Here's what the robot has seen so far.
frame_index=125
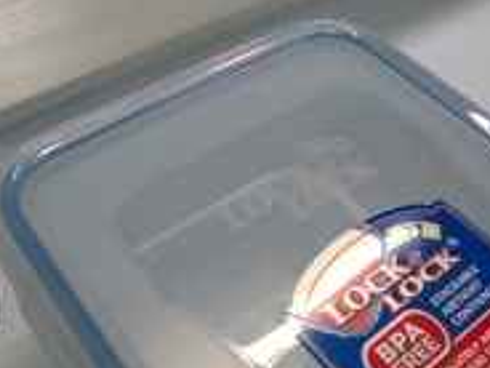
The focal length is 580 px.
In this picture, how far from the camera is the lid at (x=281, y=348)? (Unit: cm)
The lid at (x=281, y=348) sits about 11 cm away.

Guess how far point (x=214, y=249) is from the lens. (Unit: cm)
The depth is 13 cm.

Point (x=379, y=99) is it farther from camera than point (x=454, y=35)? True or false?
False

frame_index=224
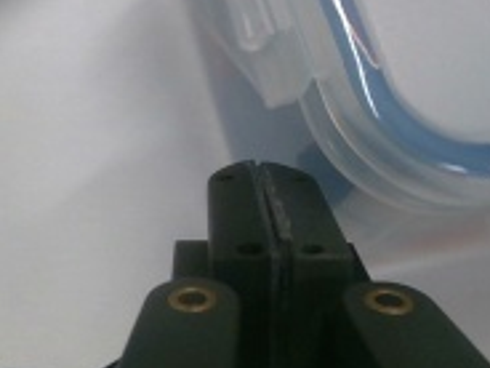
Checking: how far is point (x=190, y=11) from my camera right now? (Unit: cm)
Somewhere near 16 cm.

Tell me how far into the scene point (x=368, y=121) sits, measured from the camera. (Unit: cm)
Somewhere near 13 cm.

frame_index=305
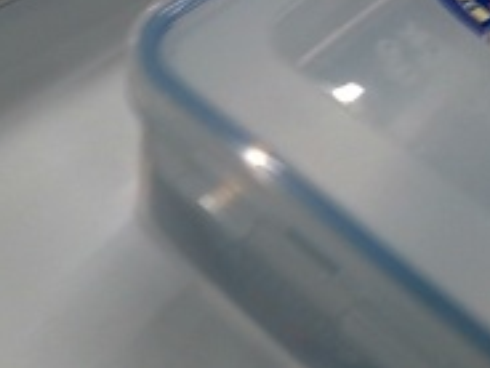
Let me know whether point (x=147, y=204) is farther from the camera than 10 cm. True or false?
True

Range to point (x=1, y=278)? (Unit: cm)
I'd estimate 16 cm.

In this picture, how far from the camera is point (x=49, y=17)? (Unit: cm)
I'd say 22 cm.

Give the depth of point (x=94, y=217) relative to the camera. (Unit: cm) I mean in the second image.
Roughly 13 cm.

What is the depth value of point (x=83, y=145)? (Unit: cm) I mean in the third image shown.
19 cm, roughly.

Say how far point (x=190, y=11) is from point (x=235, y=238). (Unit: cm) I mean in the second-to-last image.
Looks like 9 cm.

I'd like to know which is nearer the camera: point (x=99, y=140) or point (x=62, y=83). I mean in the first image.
That's point (x=99, y=140).

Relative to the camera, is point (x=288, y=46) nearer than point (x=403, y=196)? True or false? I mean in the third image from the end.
False

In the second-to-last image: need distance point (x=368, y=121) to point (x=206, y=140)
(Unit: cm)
Looks like 4 cm.

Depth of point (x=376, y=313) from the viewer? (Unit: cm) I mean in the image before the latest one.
Roughly 8 cm.

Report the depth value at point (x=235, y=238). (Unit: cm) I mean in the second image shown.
Around 9 cm.

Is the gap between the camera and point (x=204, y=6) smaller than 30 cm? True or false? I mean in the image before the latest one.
True

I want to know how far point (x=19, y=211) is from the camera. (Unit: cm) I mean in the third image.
17 cm.

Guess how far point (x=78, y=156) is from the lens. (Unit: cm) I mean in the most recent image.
I'd say 19 cm.

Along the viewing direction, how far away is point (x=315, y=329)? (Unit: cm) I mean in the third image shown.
16 cm from the camera.

